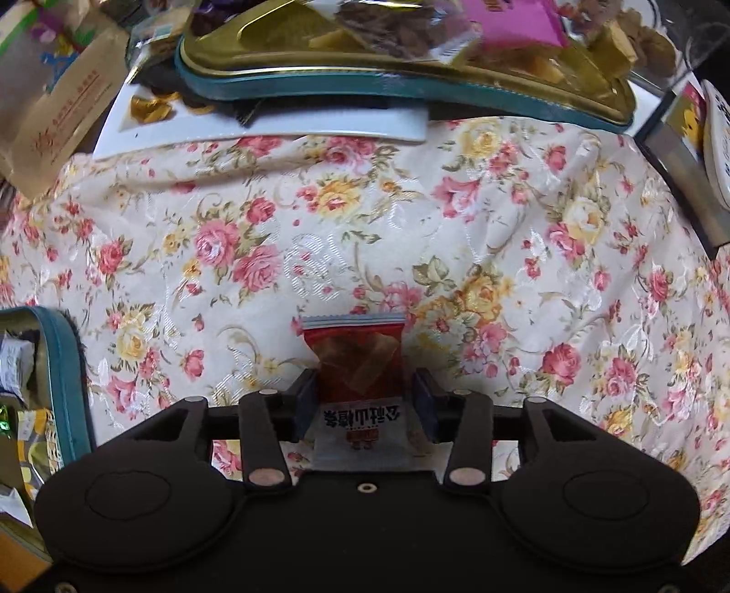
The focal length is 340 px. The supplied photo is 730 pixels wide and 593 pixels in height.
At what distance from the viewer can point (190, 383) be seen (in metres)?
0.163

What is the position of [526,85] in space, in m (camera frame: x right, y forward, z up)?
(0.086, 0.146, 0.116)

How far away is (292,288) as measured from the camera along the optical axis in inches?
6.69

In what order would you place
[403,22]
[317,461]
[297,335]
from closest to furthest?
[403,22] → [317,461] → [297,335]

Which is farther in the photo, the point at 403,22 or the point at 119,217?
the point at 119,217

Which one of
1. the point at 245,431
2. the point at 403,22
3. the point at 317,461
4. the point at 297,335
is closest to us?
the point at 245,431

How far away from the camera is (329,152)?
0.551ft

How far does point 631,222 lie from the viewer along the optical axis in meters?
0.169

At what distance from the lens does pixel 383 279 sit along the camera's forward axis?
170 millimetres

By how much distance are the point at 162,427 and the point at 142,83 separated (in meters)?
0.242

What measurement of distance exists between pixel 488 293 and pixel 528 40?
15.1cm

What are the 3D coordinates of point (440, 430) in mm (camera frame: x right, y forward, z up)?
(22, 97, -41)

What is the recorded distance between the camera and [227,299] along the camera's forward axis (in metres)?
0.169

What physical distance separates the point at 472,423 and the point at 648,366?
176mm

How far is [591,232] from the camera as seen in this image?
16.7 cm

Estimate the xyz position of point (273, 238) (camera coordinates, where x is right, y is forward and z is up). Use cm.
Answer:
(-5.0, 17.3, 3.1)

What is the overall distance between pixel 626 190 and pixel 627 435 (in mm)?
160

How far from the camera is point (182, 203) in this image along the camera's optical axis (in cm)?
17.6

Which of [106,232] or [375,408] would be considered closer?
[375,408]

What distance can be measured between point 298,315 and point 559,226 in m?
0.153

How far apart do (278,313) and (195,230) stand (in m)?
0.070

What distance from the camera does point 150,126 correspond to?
0.548 feet
